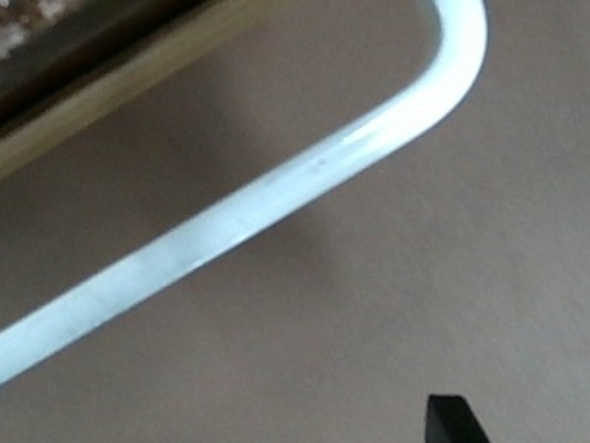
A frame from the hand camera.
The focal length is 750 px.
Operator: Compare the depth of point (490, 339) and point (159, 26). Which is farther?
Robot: point (490, 339)
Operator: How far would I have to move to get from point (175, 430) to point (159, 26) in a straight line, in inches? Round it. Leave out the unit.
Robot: 8
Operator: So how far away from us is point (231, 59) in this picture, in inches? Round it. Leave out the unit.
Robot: 10
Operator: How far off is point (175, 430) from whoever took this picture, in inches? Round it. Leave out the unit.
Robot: 11
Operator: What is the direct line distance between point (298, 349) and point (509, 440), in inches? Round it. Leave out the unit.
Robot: 3
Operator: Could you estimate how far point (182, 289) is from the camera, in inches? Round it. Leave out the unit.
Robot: 11
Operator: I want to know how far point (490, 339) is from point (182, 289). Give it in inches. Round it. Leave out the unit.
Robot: 4
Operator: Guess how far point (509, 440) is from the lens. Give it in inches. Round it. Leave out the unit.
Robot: 11
